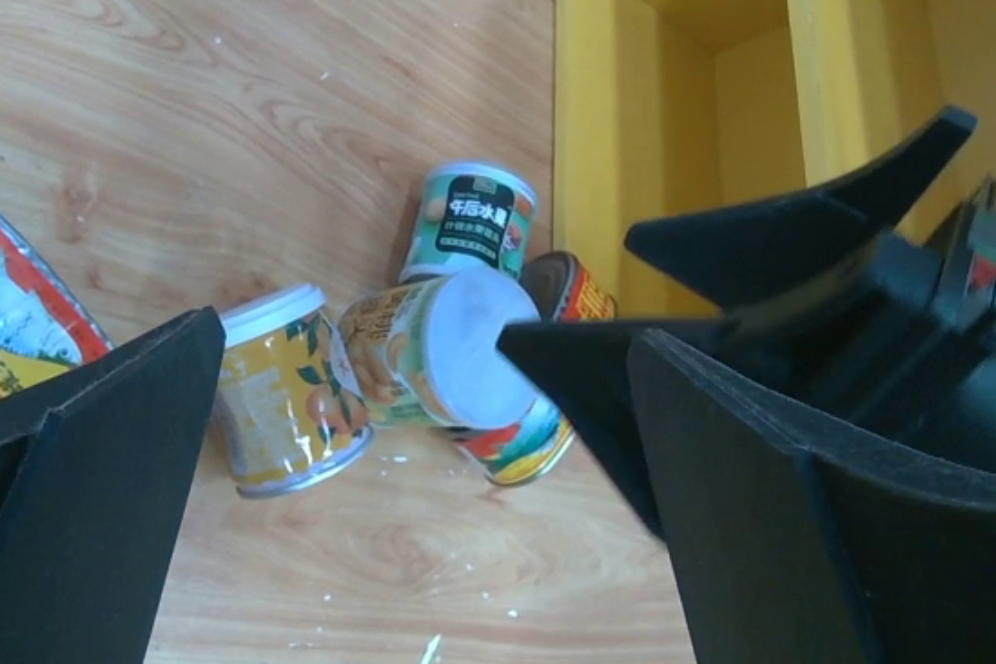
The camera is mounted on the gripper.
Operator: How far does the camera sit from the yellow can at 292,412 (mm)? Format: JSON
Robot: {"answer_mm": 284}
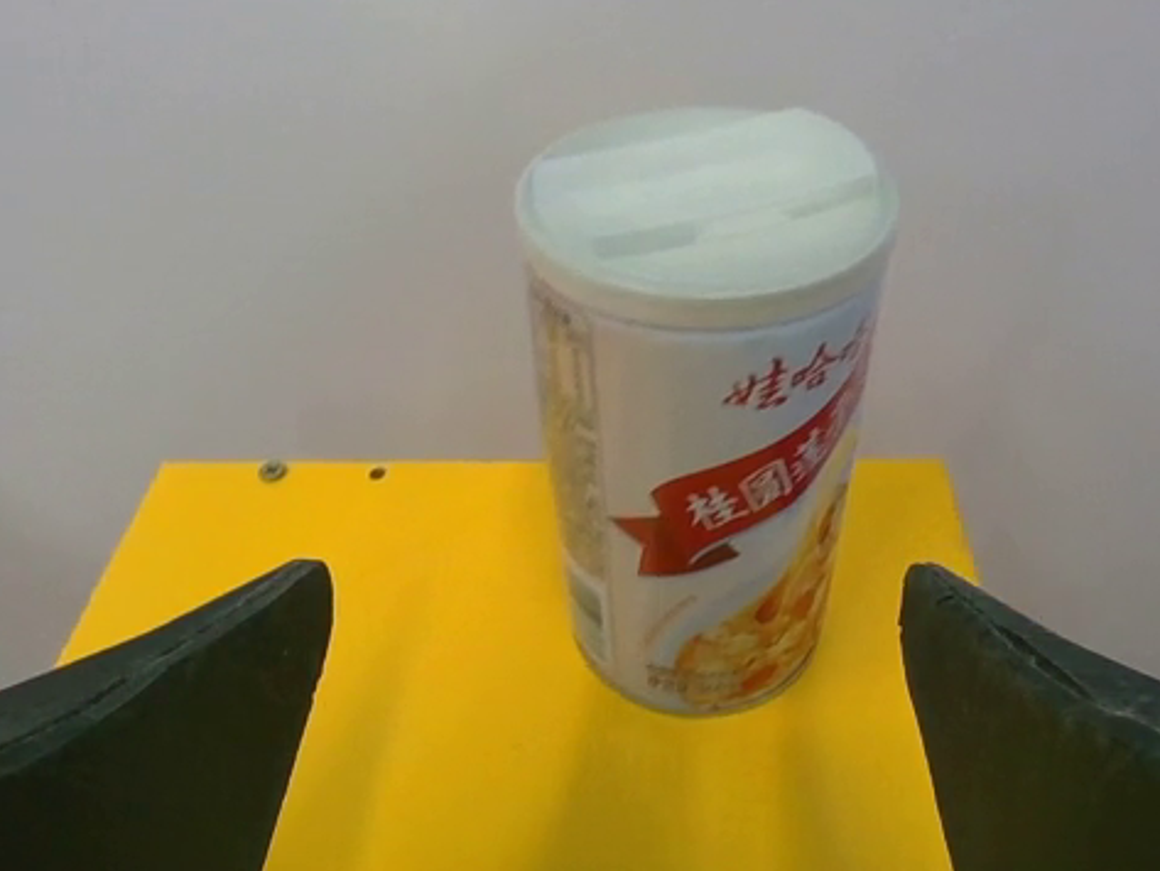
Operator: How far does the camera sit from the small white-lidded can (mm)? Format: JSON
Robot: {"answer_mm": 149}
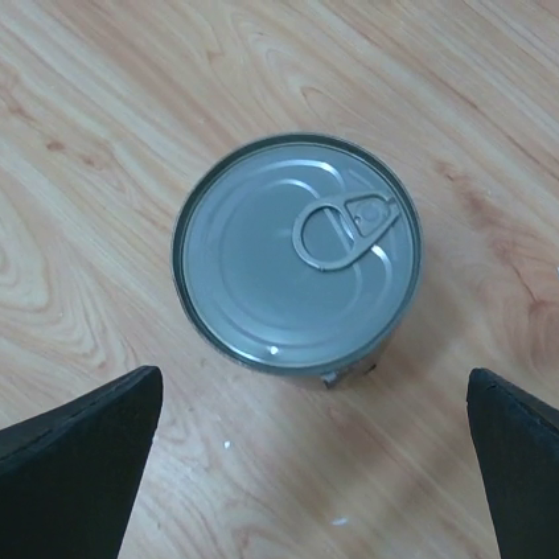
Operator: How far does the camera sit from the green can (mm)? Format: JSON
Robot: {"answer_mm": 154}
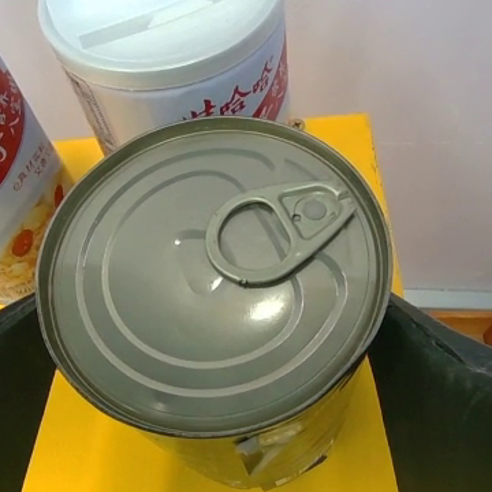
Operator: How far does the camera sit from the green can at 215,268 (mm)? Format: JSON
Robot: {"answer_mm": 110}
